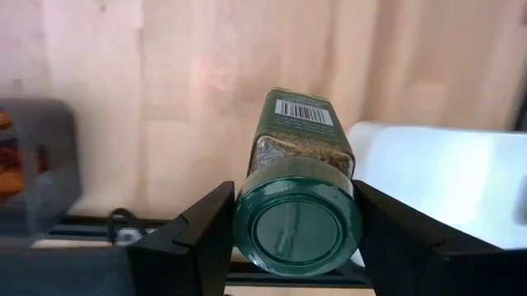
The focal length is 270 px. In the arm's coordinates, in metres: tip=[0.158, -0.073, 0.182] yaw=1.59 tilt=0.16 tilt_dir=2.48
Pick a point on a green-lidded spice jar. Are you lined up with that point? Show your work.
Green-lidded spice jar: pixel (299, 219)
Where the gripper would land: (290, 197)
Gap right in the image ≈ -0.002 m
Gap up in the image ≈ 0.002 m
Image right, in the arm's axes = (cos(yaw), sin(yaw)) = (cos(1.59), sin(1.59)) = (-0.019, 1.000)
Image up, in the arm's axes = (-sin(yaw), cos(yaw)) = (-1.000, -0.019)
Move = gap right × image right + gap up × image up = -0.002 × (-0.019, 1.000) + 0.002 × (-1.000, -0.019) = (-0.002, -0.002) m
New position = tip + move = (0.158, -0.073) + (-0.002, -0.002) = (0.156, -0.075) m
Length of the move = √((-0.002)² + (-0.002)²) = 0.003 m
Lined up (within 0.02 m)? 0.003 < 0.02, so yes
